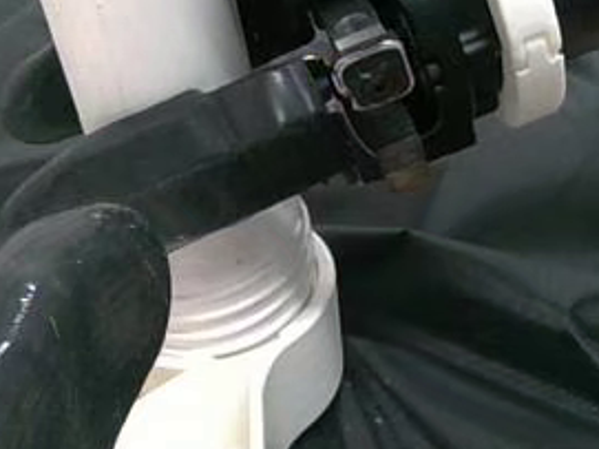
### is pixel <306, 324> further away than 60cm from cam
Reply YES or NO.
NO

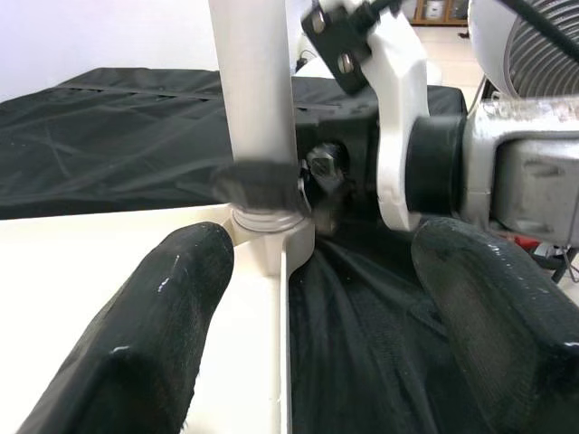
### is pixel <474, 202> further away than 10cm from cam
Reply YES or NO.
YES

